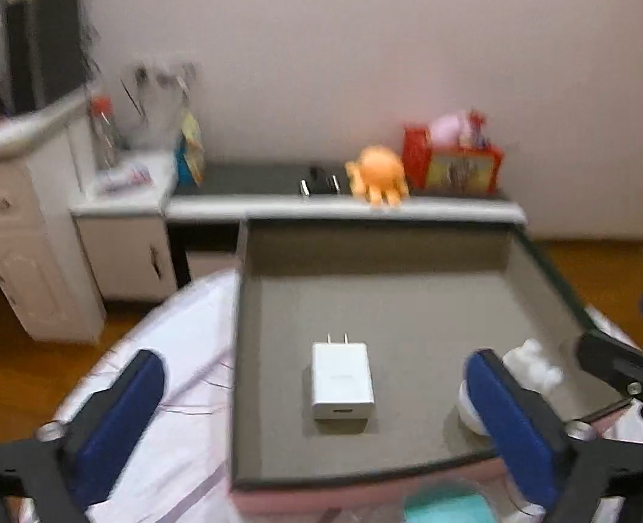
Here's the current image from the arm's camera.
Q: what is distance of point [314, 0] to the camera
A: 97.6 cm.
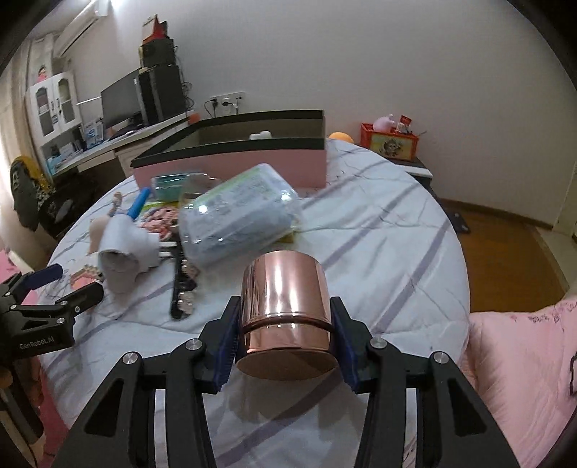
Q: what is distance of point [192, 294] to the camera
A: 14.4 cm.
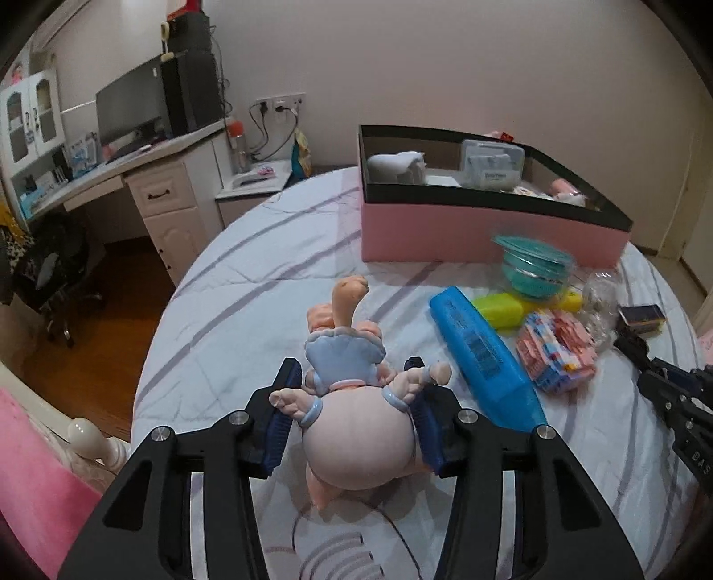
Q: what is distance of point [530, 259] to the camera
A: 13.3 cm.
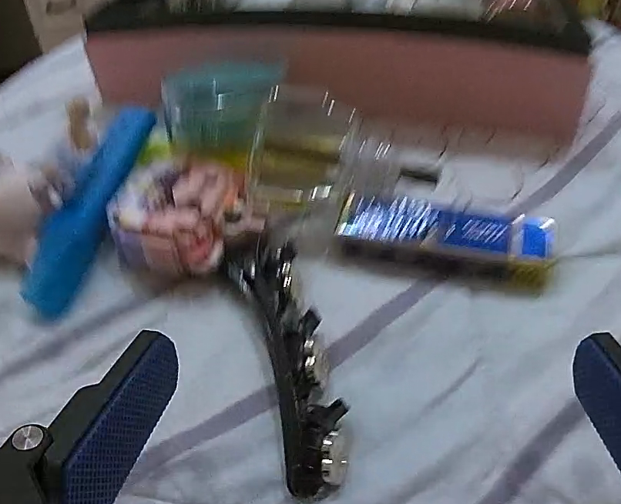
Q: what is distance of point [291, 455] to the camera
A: 12.2 cm.
